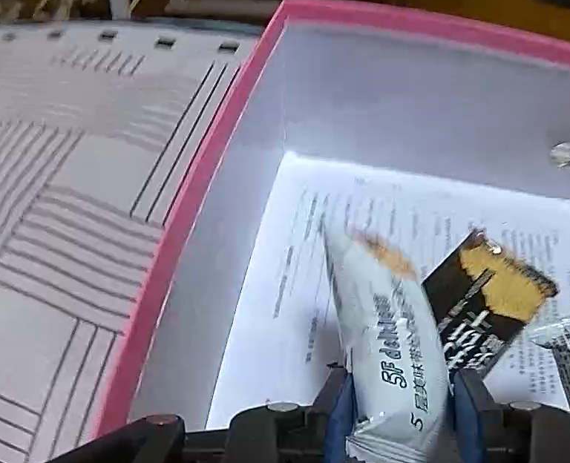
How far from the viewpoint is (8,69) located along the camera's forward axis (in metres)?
0.416

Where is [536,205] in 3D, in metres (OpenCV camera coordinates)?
(0.156, -0.018, 0.322)

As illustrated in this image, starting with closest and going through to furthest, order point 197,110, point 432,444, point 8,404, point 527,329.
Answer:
point 432,444 < point 8,404 < point 527,329 < point 197,110

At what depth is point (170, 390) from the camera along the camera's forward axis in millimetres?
185

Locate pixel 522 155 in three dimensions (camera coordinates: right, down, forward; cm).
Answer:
(13.9, -4.7, 30.6)

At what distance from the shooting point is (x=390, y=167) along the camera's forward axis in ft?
1.104

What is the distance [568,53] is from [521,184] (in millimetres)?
97

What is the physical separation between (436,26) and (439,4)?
1.240m

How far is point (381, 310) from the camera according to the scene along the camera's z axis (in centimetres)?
15.5

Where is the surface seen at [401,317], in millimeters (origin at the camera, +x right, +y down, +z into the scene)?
(33, 24, 154)

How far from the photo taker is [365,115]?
312 mm

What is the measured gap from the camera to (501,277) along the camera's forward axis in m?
0.272

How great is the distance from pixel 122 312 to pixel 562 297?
237 mm

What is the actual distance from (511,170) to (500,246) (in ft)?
0.193

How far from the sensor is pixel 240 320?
27.4 centimetres

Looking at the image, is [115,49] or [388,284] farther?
[115,49]

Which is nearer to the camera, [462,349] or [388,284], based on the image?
[388,284]

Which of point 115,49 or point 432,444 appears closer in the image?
point 432,444

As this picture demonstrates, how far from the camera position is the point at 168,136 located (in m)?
0.358

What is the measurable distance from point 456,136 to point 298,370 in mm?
160

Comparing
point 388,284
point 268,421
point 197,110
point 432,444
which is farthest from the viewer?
point 197,110

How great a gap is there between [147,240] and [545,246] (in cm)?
22.9

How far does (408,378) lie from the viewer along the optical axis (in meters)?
0.140
